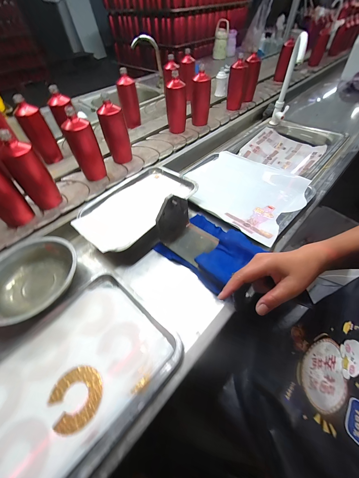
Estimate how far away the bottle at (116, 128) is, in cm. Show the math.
Edge pixels: (105, 99), (124, 164)
Real size ≈ 23.1 cm
Size in the image = √((124 - 105)² + (164 - 99)²) = 68 px
Focal length ≈ 200 px
Distance = focal length × real size / size in the image = 200 × 23.1 / 68 = 67.9 cm
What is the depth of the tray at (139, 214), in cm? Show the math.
Edge pixels: (89, 242), (173, 171)
Real size ≈ 30.0 cm
Size in the image = √((173 - 89)² + (242 - 171)²) = 110 px
Distance = focal length × real size / size in the image = 200 × 30.0 / 110 = 54.5 cm
